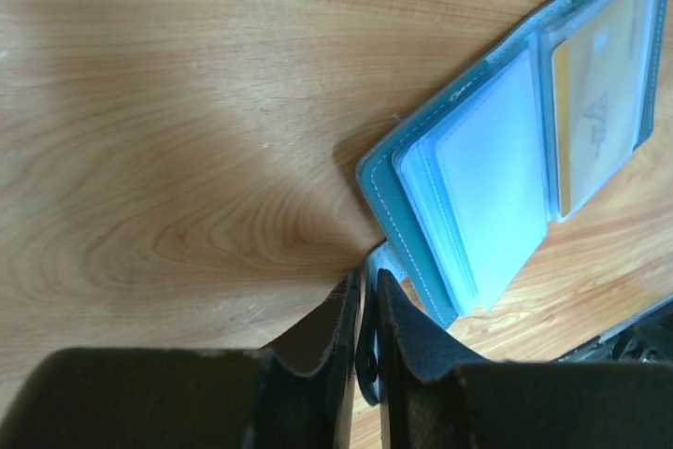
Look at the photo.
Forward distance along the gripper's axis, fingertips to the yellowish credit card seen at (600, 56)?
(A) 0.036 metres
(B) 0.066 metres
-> B
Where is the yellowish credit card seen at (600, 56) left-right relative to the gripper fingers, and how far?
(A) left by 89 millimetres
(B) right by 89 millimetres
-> B
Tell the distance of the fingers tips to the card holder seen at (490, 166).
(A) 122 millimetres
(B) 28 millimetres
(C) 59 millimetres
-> C
